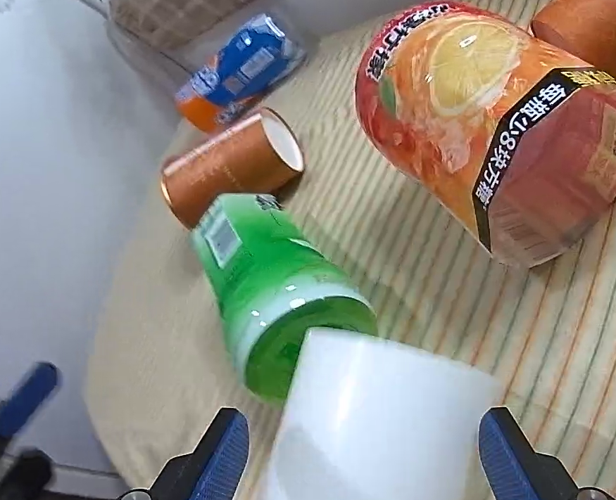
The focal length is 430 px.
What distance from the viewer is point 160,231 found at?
0.44 meters

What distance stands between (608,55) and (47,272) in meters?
0.60

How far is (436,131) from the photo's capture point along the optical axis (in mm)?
134

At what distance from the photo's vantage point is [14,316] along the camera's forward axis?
0.47m

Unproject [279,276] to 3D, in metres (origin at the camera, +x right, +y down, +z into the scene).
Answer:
(-0.012, 0.010, 0.175)

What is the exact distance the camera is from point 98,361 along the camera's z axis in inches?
17.50

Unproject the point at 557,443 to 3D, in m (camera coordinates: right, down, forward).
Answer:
(0.088, 0.068, 0.125)

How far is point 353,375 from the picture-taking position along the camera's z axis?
0.12 metres

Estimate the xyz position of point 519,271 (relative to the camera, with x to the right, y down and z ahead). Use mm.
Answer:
(87, 8, 164)

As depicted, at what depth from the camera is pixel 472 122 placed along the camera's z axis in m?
0.12

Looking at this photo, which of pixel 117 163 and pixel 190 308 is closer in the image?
pixel 190 308

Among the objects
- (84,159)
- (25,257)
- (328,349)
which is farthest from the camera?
(84,159)

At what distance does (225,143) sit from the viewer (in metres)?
0.28

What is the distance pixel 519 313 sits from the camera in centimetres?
15.7

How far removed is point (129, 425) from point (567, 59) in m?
0.39

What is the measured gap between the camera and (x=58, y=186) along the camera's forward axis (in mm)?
500

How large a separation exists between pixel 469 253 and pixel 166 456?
0.817ft

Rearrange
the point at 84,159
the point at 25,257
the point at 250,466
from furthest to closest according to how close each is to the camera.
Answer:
the point at 84,159 → the point at 25,257 → the point at 250,466

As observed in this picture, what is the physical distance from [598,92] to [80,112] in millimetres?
580

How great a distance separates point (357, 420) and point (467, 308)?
3.40 inches

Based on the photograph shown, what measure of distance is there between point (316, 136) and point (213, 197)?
8.6cm

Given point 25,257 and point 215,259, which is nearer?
point 215,259

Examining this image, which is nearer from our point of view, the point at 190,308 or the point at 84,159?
the point at 190,308
